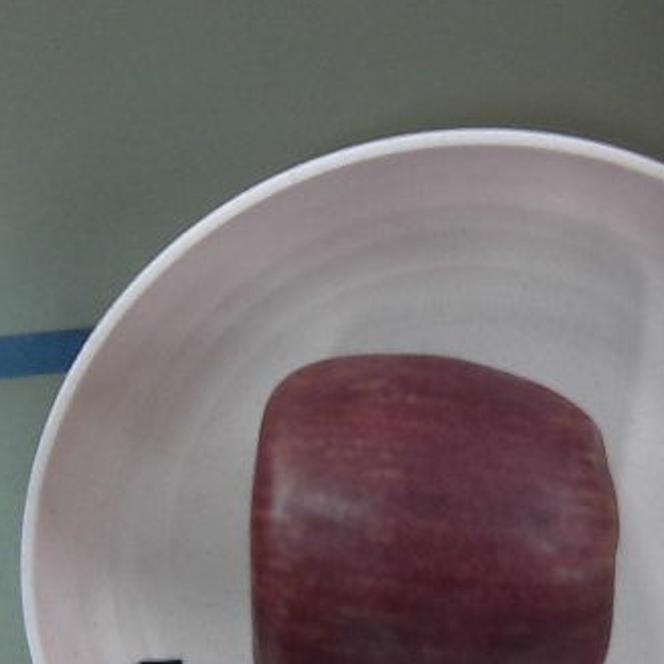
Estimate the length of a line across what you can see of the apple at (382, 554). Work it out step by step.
Physical span: about 6.1 cm
Endpoints: (252, 554), (614, 554)
Span in pixels = 614 - 252 = 362 px
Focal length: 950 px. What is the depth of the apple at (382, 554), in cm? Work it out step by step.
Depth = focal length * physical span / span in pixels = 950 * 6.1 / 362 = 16.0 cm
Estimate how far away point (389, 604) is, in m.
0.153
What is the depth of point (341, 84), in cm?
20.9
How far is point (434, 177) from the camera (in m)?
0.193
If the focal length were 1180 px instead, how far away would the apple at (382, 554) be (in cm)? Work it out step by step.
Depth = focal length * physical span / span in pixels = 1180 * 6.1 / 362 = 19.9 cm
